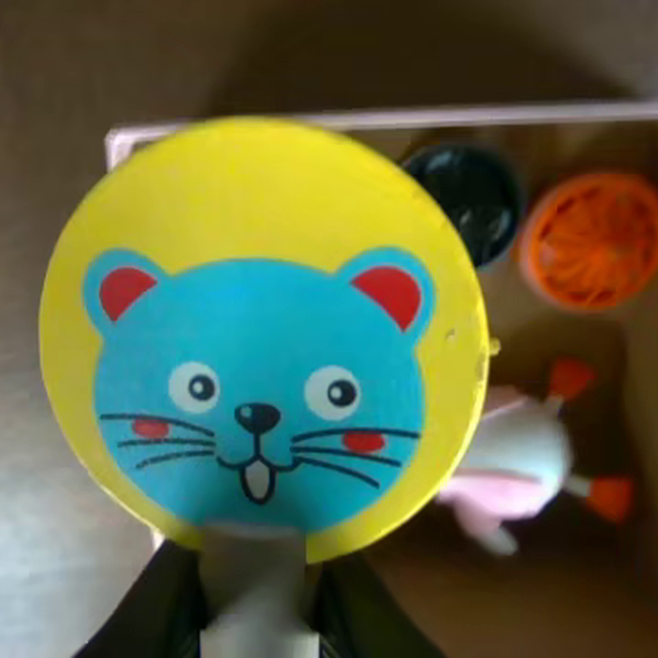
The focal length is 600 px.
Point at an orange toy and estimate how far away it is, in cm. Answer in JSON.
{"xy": [596, 235], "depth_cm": 21.9}
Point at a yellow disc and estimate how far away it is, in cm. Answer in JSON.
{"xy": [266, 327], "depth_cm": 7.0}
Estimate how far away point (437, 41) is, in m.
0.224
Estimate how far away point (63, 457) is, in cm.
29.7
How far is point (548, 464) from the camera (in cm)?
22.5
